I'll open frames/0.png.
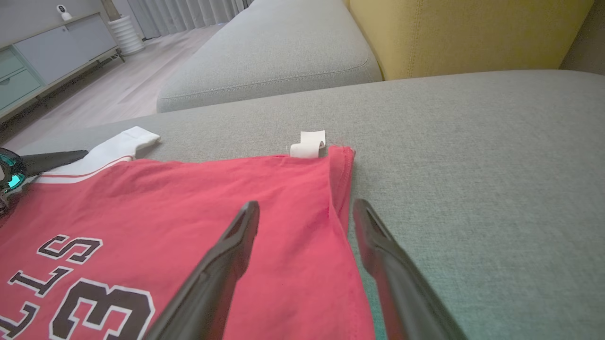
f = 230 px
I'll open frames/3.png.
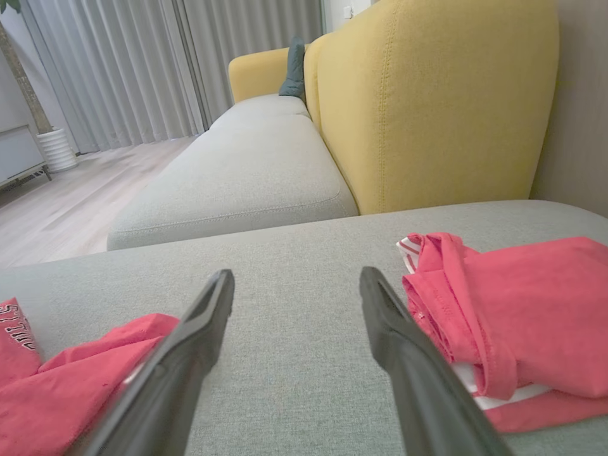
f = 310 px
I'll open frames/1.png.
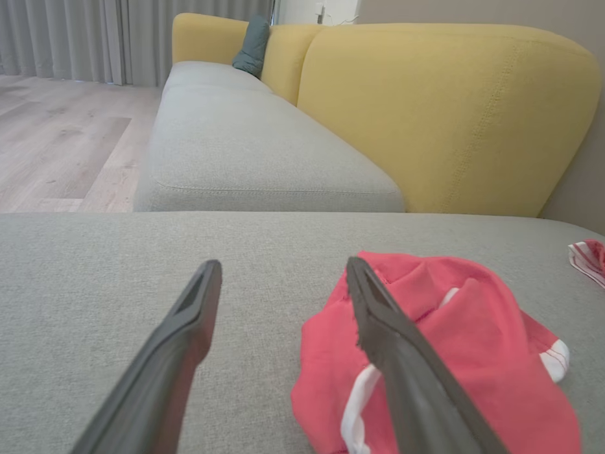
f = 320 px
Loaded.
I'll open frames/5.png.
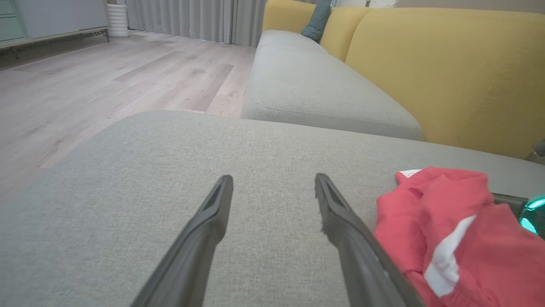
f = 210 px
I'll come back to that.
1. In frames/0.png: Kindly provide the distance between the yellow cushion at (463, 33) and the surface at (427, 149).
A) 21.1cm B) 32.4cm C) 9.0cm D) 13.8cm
B
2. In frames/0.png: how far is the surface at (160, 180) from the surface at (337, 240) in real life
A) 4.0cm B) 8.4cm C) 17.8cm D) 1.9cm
C
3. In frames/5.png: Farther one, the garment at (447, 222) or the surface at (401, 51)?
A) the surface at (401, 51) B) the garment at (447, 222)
A
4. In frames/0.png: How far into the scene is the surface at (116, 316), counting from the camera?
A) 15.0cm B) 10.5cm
A
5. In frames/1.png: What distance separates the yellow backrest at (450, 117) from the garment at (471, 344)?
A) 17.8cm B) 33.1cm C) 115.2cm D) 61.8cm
D
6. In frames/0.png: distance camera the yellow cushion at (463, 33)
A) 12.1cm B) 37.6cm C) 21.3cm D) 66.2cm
B
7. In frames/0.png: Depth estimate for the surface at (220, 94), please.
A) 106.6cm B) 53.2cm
B
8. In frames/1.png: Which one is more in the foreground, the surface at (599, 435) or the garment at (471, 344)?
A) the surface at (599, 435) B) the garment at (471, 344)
B
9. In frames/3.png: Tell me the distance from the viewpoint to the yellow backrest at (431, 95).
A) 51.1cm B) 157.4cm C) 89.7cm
A
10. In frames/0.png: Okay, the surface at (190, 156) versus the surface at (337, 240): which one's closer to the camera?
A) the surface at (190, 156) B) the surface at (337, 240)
B
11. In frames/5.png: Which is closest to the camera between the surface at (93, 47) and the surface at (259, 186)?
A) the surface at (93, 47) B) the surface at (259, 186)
B
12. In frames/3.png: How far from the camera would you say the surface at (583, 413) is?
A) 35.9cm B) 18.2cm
B
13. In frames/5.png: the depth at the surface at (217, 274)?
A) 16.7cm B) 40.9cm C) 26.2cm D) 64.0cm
A
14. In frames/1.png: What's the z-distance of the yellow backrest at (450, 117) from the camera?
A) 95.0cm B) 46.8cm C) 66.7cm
C
